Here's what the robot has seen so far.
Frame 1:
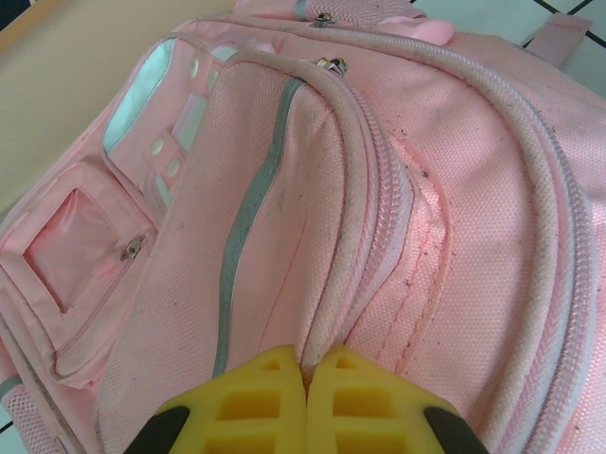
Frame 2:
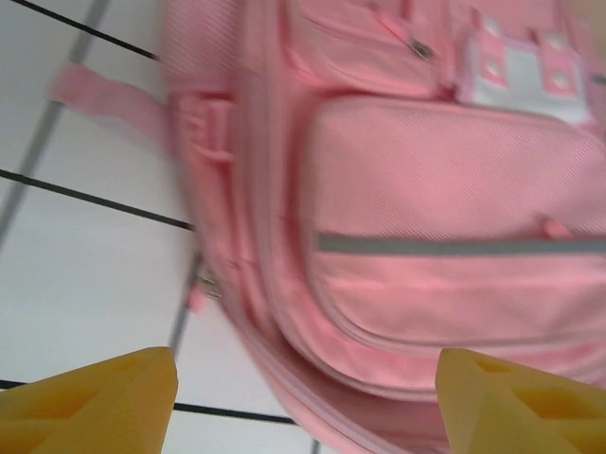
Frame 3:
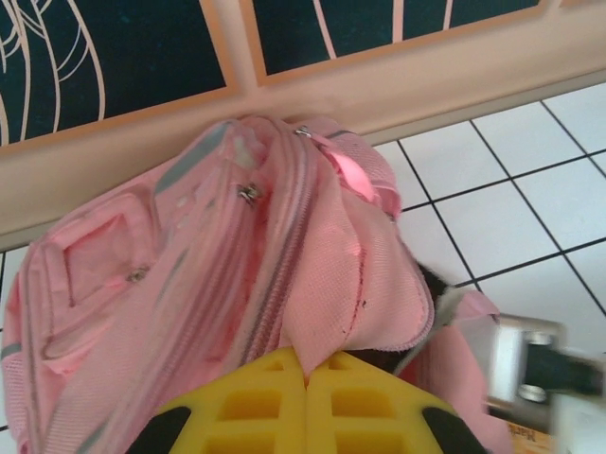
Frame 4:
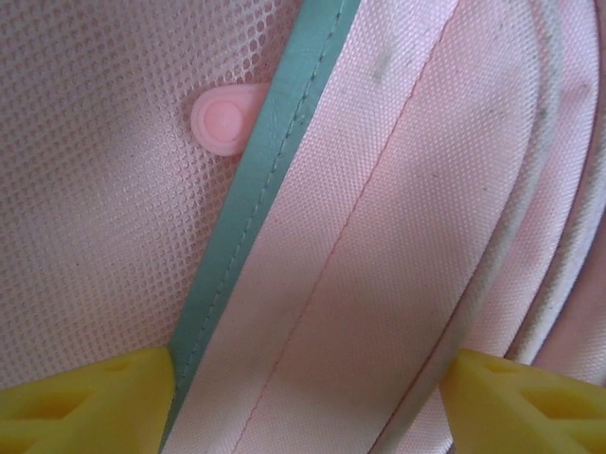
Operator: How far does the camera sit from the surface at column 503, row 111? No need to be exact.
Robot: 0.08 meters
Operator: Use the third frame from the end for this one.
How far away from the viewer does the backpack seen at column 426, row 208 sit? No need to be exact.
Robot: 0.21 meters
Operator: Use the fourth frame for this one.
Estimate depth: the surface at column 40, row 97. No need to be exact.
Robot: 0.07 meters
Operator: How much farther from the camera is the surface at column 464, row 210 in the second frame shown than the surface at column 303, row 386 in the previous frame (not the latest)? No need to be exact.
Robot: 0.15 meters
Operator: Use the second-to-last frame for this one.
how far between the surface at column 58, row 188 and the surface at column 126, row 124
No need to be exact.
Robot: 0.12 meters
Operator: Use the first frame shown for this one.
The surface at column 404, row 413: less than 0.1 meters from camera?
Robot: Yes
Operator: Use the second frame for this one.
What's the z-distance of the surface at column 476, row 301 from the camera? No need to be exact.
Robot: 0.21 meters
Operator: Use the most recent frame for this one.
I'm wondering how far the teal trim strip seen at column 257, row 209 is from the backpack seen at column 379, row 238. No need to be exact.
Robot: 0.03 meters
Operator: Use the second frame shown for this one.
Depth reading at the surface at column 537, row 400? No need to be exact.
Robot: 0.07 meters
